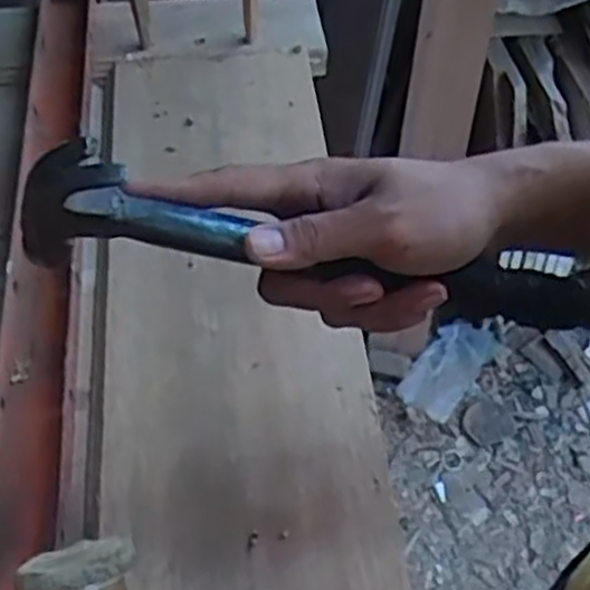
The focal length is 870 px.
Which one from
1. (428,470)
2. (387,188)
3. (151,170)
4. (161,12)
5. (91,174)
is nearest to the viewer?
(91,174)

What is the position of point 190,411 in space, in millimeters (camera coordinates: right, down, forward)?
(-72, 81, 609)

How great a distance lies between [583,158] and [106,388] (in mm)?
354

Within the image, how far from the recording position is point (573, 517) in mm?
1483

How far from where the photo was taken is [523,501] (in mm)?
1500

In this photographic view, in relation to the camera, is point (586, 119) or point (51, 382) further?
point (586, 119)

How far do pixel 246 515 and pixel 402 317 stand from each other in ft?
0.649

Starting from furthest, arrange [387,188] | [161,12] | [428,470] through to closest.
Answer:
1. [428,470]
2. [161,12]
3. [387,188]

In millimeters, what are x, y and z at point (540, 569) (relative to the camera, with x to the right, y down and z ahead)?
(397, 442, 1421)

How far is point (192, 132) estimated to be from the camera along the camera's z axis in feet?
2.543

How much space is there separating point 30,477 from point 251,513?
0.483 ft

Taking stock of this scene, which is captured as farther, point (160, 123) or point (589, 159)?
point (160, 123)

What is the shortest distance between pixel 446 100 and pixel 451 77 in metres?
0.037

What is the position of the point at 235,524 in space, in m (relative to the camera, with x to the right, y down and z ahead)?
(-0.037, 0.144, 0.556)

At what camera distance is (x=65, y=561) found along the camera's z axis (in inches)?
13.59

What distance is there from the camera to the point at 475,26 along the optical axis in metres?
1.287

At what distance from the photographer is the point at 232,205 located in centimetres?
41.7

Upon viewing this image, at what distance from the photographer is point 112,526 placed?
56.0cm

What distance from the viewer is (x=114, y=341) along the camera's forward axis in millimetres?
631

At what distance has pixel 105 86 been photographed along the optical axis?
829 millimetres

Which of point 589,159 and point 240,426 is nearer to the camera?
point 589,159

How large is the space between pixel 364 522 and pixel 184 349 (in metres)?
0.180

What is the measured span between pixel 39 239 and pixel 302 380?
265mm
